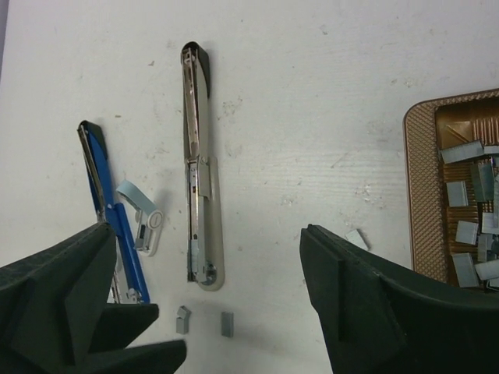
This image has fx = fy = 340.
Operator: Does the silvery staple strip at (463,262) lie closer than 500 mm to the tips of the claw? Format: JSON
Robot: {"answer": true}
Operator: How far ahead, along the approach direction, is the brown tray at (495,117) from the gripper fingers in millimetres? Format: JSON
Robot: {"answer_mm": 117}
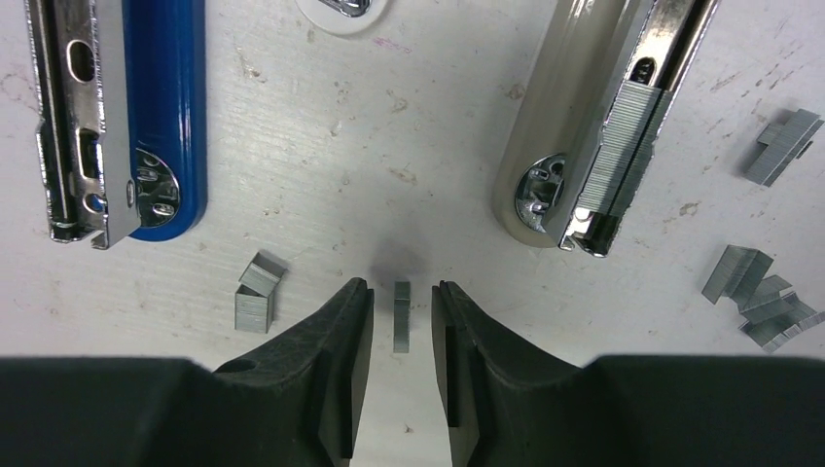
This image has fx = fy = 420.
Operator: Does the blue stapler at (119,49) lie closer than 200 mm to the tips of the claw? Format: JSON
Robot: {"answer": true}
